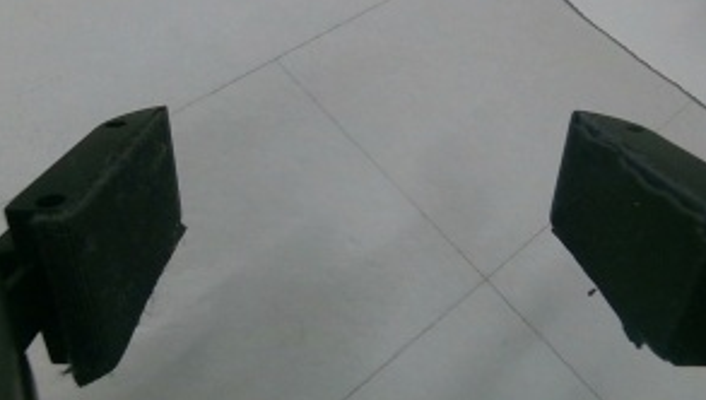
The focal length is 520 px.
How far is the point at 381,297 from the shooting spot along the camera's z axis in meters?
0.126

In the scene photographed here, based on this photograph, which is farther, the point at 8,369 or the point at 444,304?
the point at 444,304

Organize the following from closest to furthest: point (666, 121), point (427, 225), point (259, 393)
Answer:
point (259, 393) → point (427, 225) → point (666, 121)

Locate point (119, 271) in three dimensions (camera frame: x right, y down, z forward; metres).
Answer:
(-0.034, 0.010, 0.074)

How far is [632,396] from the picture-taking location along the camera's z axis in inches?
4.74

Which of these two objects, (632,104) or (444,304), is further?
(632,104)

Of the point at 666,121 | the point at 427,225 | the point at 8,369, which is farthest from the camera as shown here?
the point at 666,121

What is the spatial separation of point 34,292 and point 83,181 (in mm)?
15

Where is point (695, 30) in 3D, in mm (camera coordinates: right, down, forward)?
(118, -59, 183)

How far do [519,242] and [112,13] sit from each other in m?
0.144

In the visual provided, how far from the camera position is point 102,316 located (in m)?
0.069

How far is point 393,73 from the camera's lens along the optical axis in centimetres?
16.2

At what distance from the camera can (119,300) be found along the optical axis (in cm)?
7.4

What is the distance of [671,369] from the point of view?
0.408ft

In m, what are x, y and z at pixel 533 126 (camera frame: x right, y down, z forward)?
(0.053, -0.022, 0.157)

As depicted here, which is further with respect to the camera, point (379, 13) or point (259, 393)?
point (379, 13)

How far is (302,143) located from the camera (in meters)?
0.146

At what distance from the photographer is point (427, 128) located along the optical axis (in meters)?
0.153

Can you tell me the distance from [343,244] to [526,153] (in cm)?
6.1

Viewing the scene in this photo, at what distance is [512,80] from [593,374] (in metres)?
0.089

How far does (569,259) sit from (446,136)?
1.84 inches

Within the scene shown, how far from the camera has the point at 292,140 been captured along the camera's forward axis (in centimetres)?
14.7
